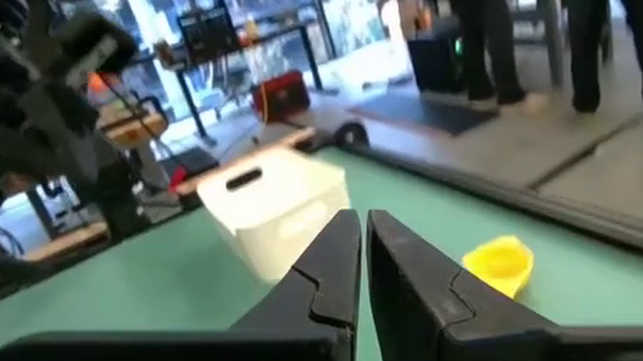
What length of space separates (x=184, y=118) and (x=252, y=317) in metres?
4.495

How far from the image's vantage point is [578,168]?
2.259m

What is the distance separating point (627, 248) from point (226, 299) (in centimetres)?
37.6

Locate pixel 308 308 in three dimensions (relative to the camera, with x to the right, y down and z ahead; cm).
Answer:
(-0.2, 1.7, 6.4)

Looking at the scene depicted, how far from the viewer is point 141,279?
58.4 cm

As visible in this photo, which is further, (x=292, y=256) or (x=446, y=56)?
(x=446, y=56)

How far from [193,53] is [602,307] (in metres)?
4.004

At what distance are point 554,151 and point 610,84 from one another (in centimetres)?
108.6

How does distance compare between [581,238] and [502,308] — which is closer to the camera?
[502,308]

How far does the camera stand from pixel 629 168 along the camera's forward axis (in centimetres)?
214.2

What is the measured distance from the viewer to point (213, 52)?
4.017 metres

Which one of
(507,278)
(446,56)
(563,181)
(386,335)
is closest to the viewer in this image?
(386,335)

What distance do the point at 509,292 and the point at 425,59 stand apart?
352.5cm

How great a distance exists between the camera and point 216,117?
4.484 metres

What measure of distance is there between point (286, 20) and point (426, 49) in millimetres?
1538

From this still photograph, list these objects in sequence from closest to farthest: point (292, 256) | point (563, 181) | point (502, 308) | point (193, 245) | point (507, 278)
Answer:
point (502, 308)
point (507, 278)
point (292, 256)
point (193, 245)
point (563, 181)

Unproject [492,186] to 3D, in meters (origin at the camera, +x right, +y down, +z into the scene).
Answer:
(0.191, 0.006, 0.527)

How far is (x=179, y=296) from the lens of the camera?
52.6 cm

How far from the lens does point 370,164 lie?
718 mm

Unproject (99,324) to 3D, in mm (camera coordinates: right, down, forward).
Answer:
(-240, 155, 519)

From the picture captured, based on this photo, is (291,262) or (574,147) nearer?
(291,262)

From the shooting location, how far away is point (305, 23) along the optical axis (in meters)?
4.690

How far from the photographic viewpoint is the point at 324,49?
485.2 cm
